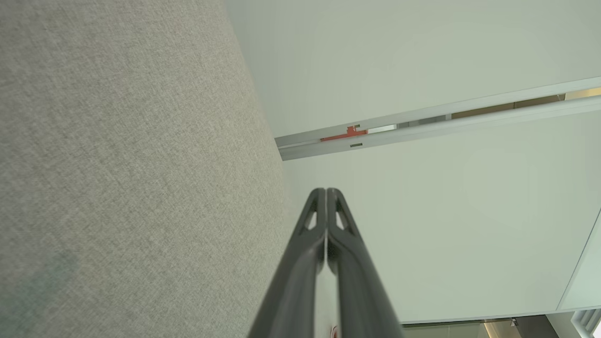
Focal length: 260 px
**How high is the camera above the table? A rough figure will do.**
0.16 m

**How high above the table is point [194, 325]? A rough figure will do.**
0.00 m

